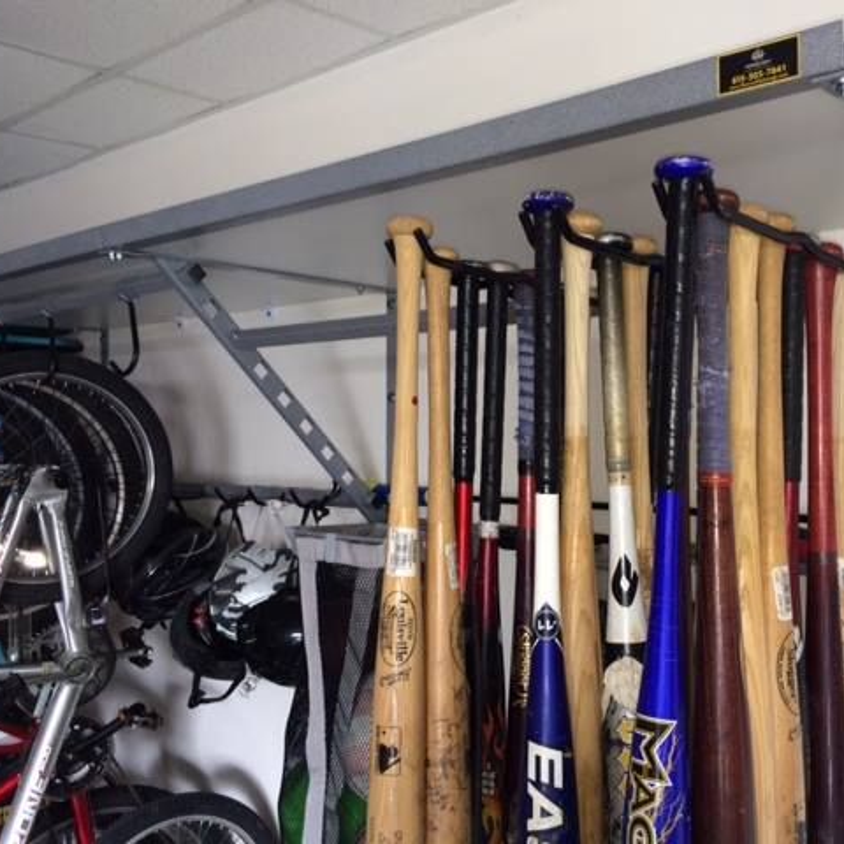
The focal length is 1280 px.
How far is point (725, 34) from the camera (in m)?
1.73
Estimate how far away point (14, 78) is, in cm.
227.0
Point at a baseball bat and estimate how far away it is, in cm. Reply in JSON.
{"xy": [487, 589], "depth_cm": 136.3}
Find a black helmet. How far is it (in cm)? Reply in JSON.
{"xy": [169, 568], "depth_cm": 246.1}
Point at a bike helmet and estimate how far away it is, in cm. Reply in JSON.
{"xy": [204, 649], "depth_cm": 232.4}
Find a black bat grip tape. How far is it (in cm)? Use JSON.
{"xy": [493, 403], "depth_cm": 138.2}
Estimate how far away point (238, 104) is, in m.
2.45
